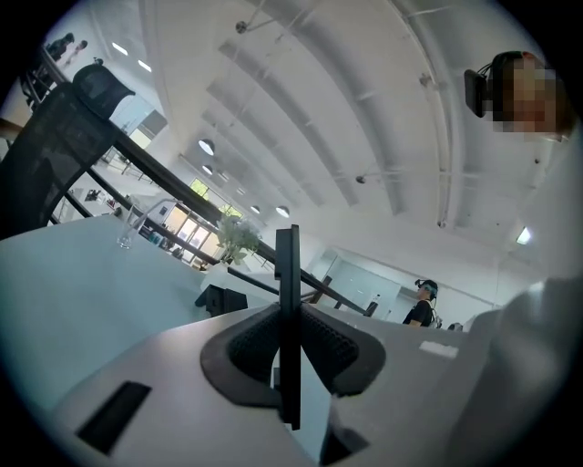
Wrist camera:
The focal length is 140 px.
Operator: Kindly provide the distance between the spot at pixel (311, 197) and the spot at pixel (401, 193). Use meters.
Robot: 3.13 m
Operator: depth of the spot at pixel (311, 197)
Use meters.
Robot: 5.19 m
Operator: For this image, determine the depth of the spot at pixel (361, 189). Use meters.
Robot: 3.50 m
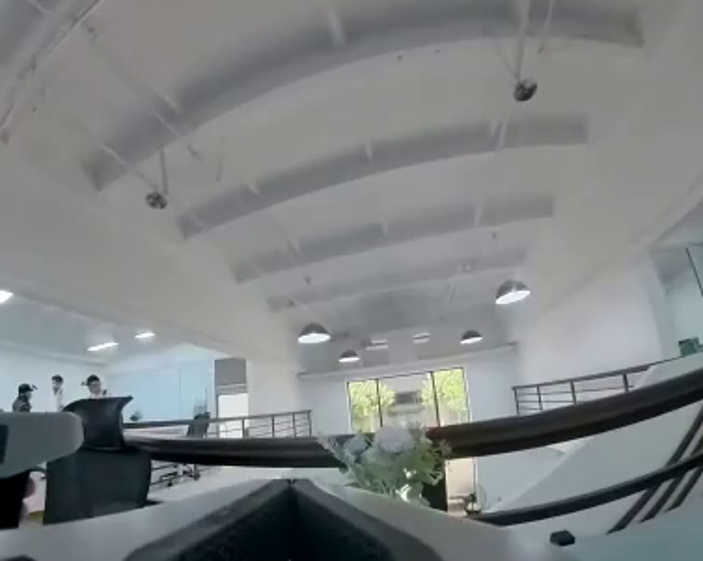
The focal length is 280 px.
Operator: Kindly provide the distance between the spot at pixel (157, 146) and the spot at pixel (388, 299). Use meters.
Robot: 5.22 m
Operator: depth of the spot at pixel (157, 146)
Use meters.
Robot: 2.43 m
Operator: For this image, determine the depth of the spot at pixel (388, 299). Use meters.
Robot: 6.45 m
